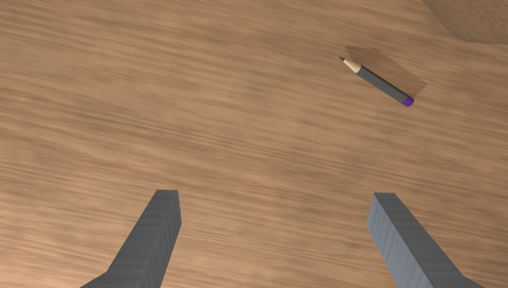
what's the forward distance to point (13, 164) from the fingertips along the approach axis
17.7 cm
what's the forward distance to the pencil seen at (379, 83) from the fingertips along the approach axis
17.2 cm
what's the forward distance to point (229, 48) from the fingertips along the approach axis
18.3 cm
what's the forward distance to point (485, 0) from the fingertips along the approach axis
11.6 cm
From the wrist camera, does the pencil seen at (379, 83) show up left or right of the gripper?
Right
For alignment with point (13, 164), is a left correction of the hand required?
Yes
